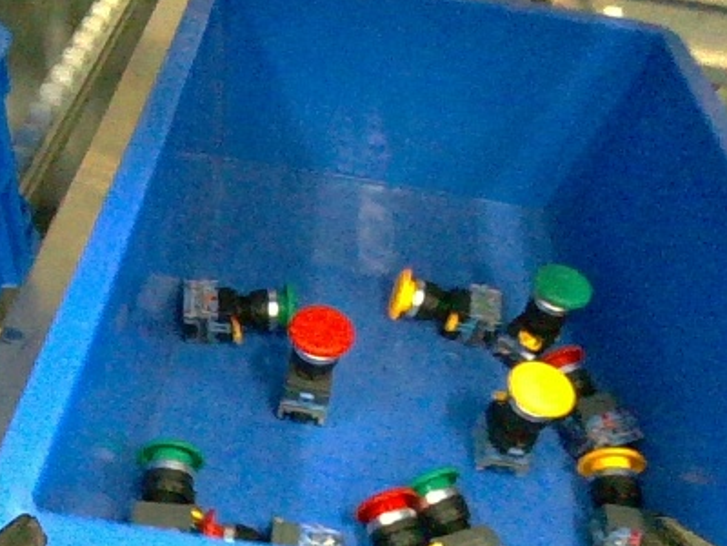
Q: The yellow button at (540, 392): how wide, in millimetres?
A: The yellow button at (540, 392) has a width of 40 millimetres.
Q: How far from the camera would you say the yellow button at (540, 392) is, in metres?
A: The camera sees the yellow button at (540, 392) at a depth of 0.414 metres.
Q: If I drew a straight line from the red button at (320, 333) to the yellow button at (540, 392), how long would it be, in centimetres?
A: Straight-line distance, the red button at (320, 333) to the yellow button at (540, 392): 13.0 centimetres.
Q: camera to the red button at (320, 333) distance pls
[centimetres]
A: From where the picture was taken, the red button at (320, 333) is about 42.5 centimetres away.
